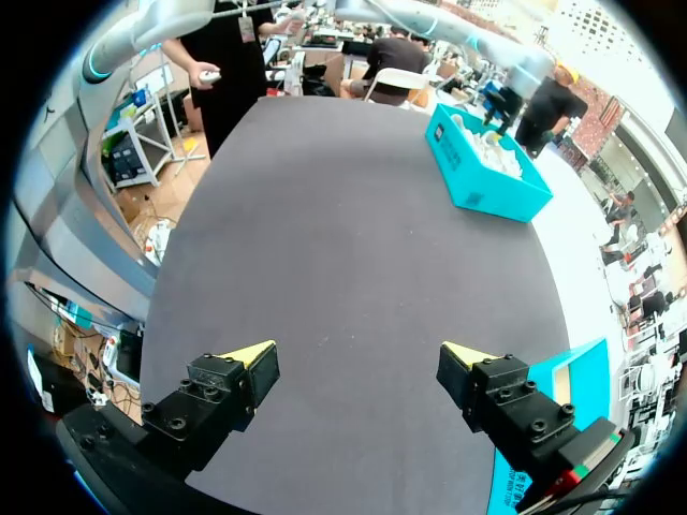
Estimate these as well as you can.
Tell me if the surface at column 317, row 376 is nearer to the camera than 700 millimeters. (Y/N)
Y

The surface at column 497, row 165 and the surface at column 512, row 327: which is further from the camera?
the surface at column 497, row 165

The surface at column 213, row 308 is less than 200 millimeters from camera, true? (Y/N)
N

